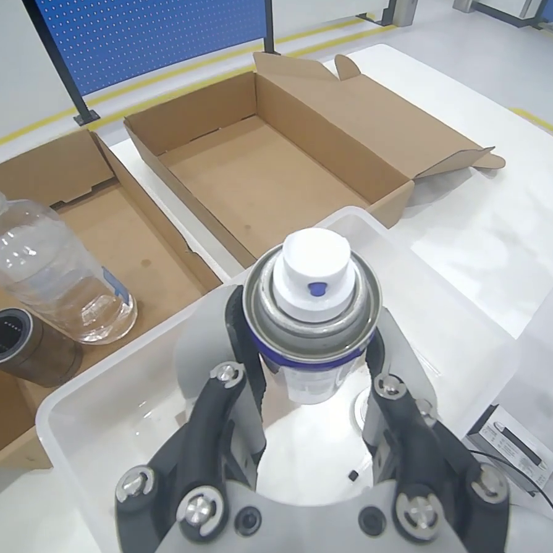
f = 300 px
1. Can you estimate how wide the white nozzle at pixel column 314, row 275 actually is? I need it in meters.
about 0.026 meters
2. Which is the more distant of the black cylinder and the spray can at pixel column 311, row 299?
the black cylinder
